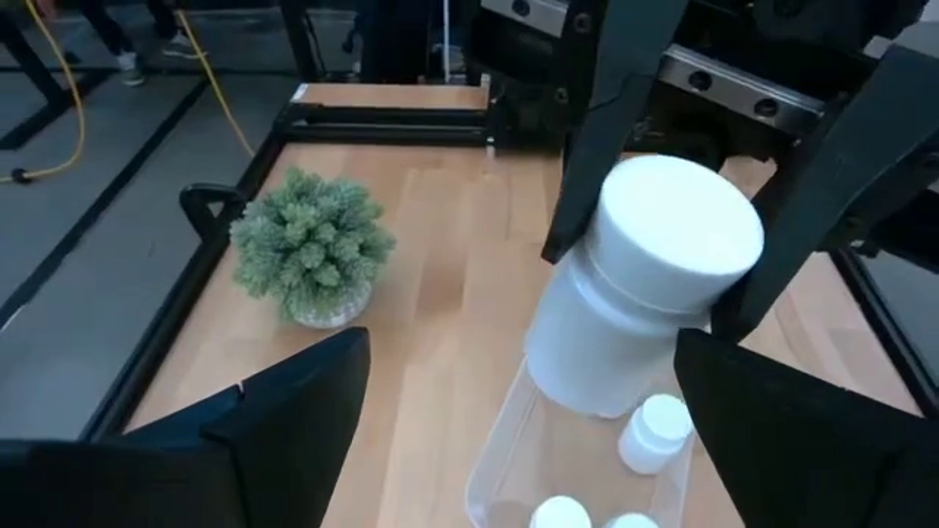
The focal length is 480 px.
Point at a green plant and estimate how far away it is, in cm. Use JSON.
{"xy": [314, 247], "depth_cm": 39.9}
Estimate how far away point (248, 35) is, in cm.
297.5
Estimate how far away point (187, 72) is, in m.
2.674
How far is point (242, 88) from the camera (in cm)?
255.0
